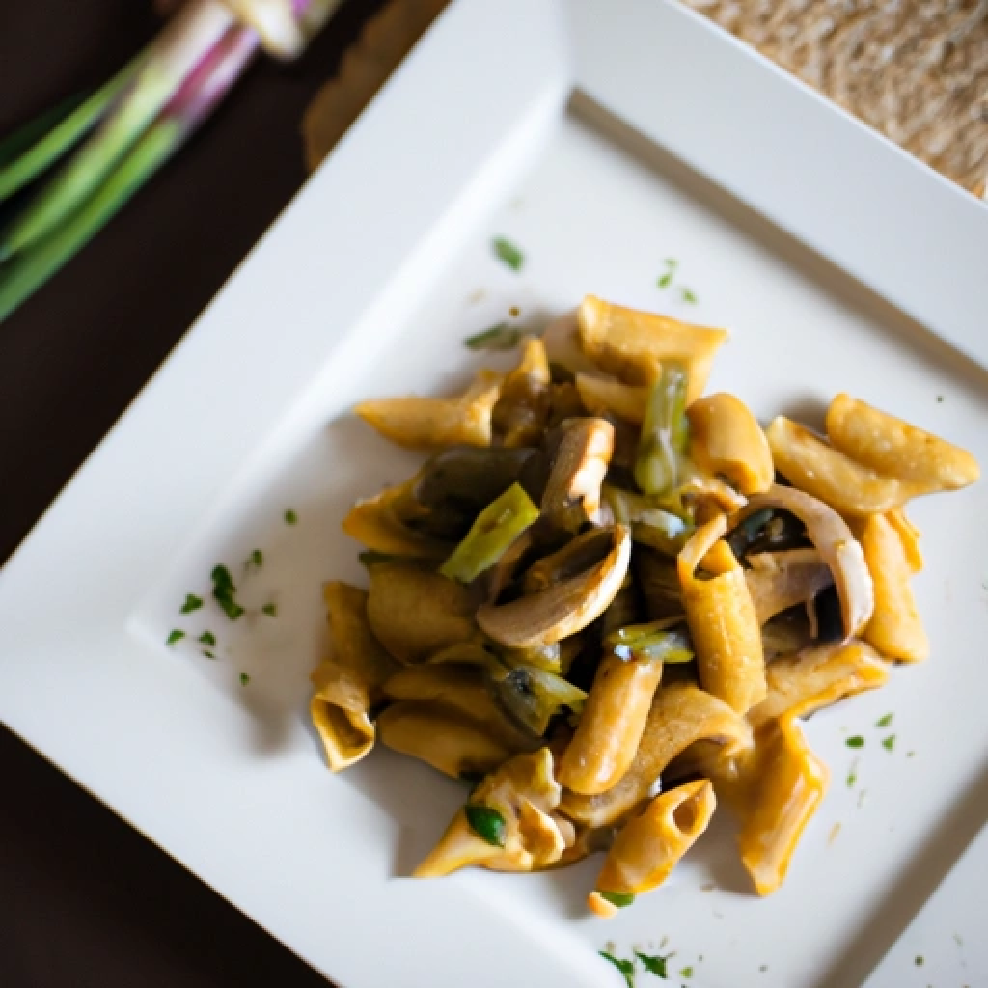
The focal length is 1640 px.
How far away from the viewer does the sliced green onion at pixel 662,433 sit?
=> 38.6 cm
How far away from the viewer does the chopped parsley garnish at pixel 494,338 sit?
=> 41.0 cm
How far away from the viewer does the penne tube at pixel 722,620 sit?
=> 37.1 cm
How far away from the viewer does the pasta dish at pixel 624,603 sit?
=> 38.6 cm
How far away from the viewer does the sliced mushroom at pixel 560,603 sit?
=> 36.6 cm
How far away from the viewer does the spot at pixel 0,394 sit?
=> 43.2 cm
